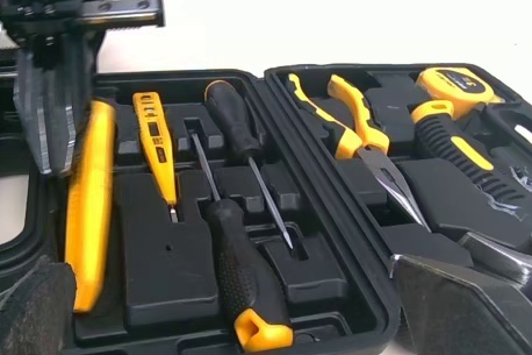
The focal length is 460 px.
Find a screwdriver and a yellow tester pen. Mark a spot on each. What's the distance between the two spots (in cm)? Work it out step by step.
Screwdriver: at (227, 106), depth ≈ 28.8 cm
Yellow tester pen: at (91, 186), depth ≈ 21.3 cm
Offset across the image ≈ 8.7 cm
Depth offset = 28.8 - 21.3 = 7.5 cm
Total distance = √(offset across the image² + depth offset²) = √(8.7² + 7.5²) = 11.5 cm
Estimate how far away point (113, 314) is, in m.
0.19
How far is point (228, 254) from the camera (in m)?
0.20
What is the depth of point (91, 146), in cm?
23.1
